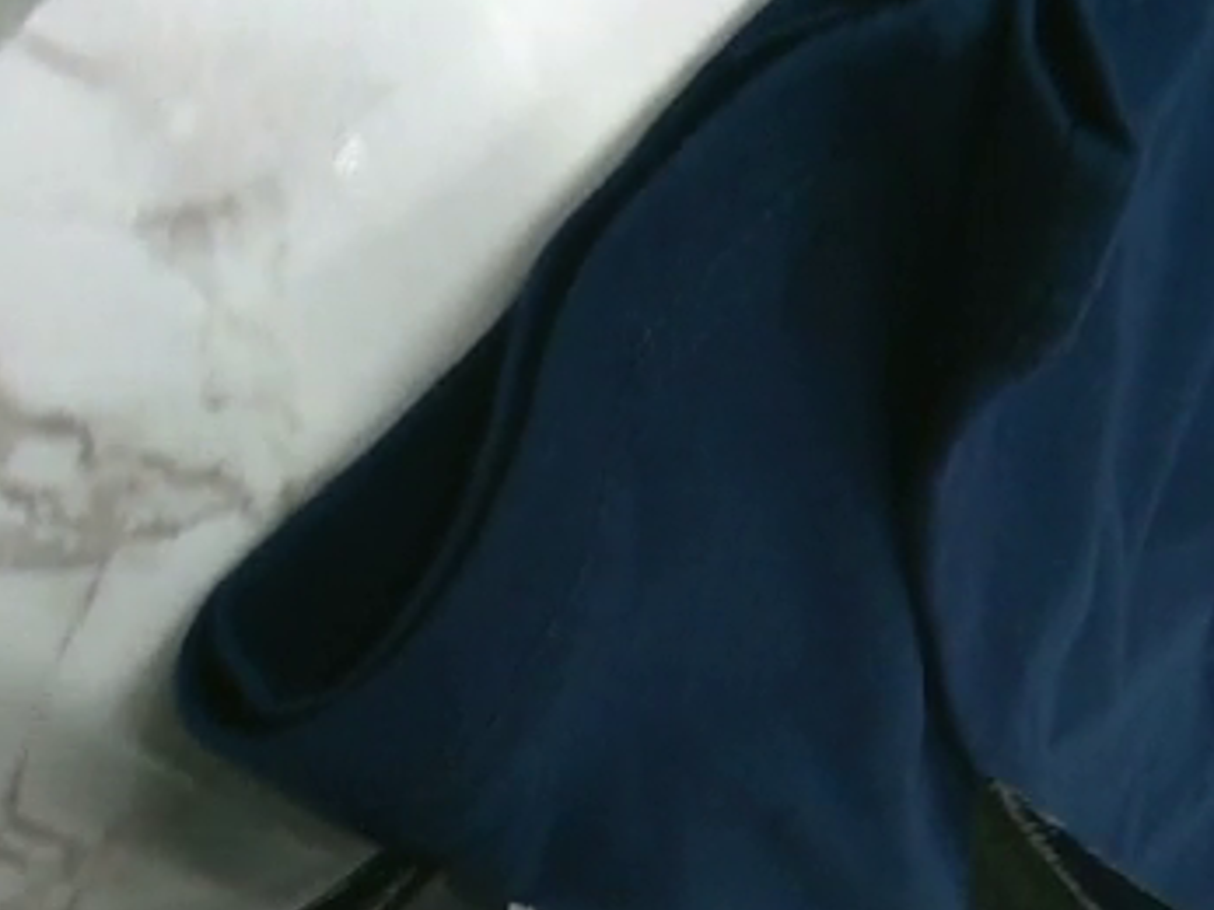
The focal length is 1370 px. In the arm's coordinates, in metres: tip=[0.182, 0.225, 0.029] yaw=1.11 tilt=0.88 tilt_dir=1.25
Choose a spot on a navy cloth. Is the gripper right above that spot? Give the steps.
Navy cloth: pixel (858, 488)
Where the gripper would land: (626, 763)
Offset right in the image ≈ 0.039 m
Offset up in the image ≈ 0.018 m
Image right, in the arm's axes = (cos(yaw), sin(yaw)) = (cos(1.11), sin(1.11)) = (0.445, 0.896)
Image up, in the arm's axes = (-sin(yaw), cos(yaw)) = (-0.896, 0.445)
Move = offset right × image right + offset up × image up = 0.039 × (0.445, 0.896) + 0.018 × (-0.896, 0.445) = (0.001, 0.043) m
New position = tip + move = (0.182, 0.225) + (0.001, 0.043) = (0.183, 0.268) m
Length of the move = √(0.001² + 0.043²) = 0.043 m
Lined up (within 0.02 m)? 0.043 ≥ 0.02, so no
